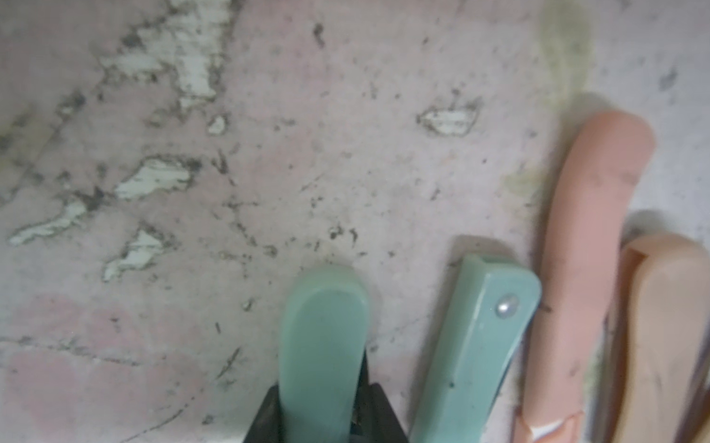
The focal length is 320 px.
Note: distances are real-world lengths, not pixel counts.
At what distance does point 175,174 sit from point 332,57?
4.4cm

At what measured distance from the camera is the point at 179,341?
0.083 meters

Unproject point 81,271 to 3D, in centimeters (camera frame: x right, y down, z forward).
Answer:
(-6.9, 1.2, 7.3)

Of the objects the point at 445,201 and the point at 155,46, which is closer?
the point at 155,46

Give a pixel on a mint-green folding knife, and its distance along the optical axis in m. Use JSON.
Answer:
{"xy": [324, 315], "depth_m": 0.082}

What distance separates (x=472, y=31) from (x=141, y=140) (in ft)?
0.259

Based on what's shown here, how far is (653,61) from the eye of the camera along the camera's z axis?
0.086 metres

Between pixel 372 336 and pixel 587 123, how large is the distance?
0.076 m

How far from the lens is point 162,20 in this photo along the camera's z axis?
0.064 m

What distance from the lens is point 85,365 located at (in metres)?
0.080

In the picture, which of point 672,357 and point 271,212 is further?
point 672,357

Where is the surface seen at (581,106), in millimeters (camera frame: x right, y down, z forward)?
(56, -27, 85)

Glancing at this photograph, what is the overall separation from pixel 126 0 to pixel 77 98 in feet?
0.072

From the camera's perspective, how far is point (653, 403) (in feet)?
0.341

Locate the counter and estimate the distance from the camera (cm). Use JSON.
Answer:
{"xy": [123, 194], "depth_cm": 7.1}

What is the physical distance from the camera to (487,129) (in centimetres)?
8.3

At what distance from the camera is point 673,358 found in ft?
0.328

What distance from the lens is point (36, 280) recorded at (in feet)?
0.236
